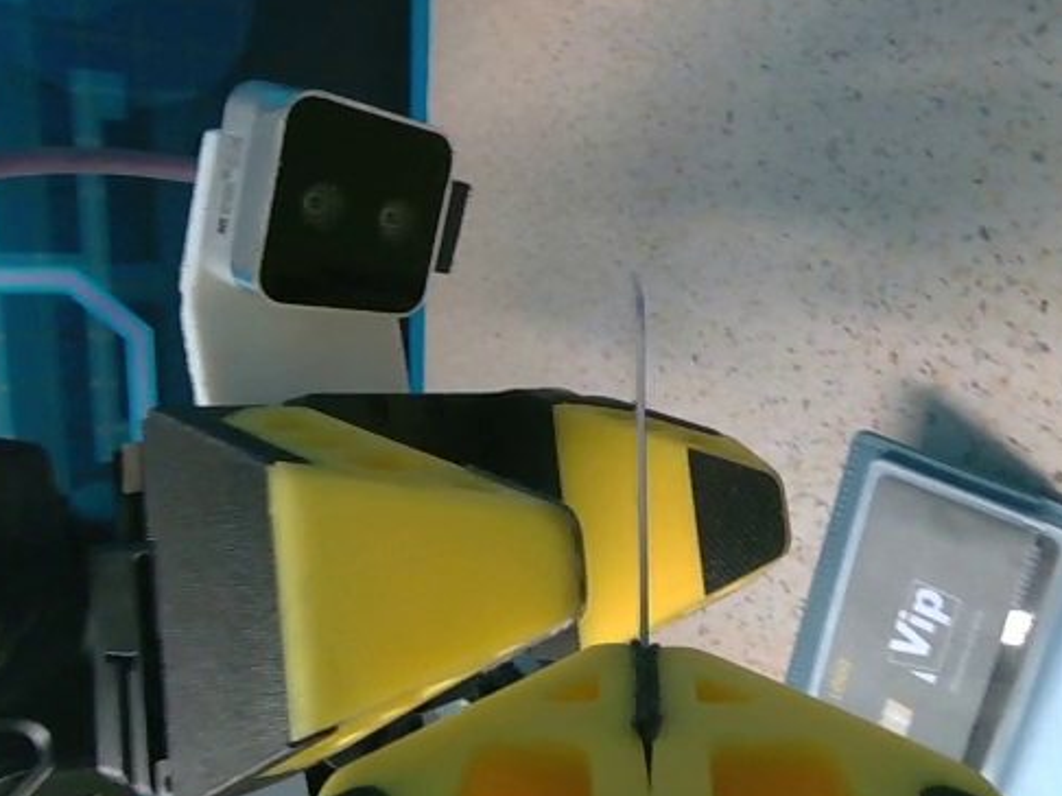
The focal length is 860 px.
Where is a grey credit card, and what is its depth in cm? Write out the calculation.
Position in the image: (945, 578)
Edge pixels: (841, 584), (1022, 654)
Size in the image = √((1022 − 841)² + (654 − 584)²) = 194 px
True size ≈ 5.6 cm
Depth = focal length × true size ÷ size in the image = 860 × 5.6 ÷ 194 = 24.8 cm
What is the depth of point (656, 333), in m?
0.414
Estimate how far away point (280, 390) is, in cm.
18.3
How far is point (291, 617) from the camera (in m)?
0.107
